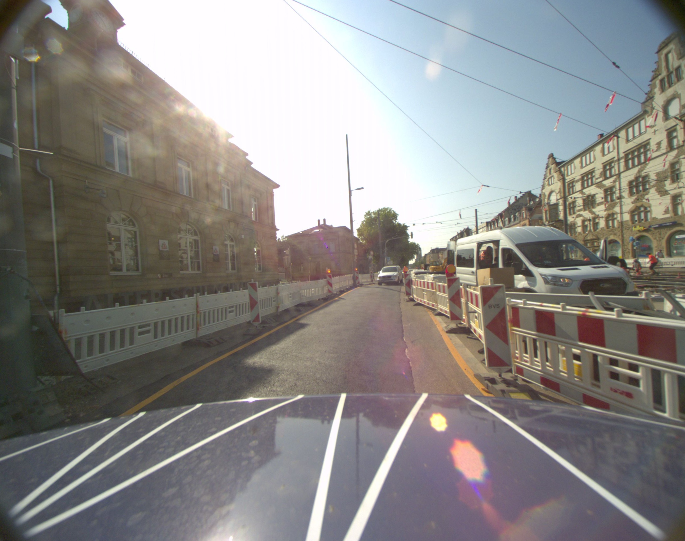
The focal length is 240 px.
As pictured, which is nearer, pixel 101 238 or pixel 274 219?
pixel 101 238

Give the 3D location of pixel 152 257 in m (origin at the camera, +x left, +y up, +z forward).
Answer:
(9.05, 0.76, 11.40)

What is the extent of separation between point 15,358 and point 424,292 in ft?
29.0

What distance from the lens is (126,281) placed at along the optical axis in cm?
1029

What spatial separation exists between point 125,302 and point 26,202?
427 cm

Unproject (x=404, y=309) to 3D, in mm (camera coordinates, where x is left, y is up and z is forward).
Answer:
(-2602, -1560, 10344)

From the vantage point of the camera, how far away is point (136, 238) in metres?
11.0

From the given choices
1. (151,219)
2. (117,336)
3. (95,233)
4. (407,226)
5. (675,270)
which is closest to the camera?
(117,336)

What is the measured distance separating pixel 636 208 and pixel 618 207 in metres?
2.37

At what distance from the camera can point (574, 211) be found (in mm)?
41428

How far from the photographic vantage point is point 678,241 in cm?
2600

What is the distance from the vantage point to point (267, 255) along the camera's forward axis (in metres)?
22.0

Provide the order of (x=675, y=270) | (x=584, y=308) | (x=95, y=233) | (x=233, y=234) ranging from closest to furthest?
(x=584, y=308)
(x=95, y=233)
(x=233, y=234)
(x=675, y=270)

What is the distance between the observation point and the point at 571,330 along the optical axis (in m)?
3.36

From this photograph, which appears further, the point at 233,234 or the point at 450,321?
the point at 233,234

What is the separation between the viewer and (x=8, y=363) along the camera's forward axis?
2370mm

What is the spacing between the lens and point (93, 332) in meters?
3.63

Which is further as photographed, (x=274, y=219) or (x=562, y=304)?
(x=274, y=219)

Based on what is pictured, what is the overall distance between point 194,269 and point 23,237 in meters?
6.82

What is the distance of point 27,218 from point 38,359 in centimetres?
932

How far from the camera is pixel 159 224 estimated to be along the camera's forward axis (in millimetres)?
11781

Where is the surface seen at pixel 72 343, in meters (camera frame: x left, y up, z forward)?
(3.86, -0.99, 3.42)

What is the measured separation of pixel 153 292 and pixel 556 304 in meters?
15.1
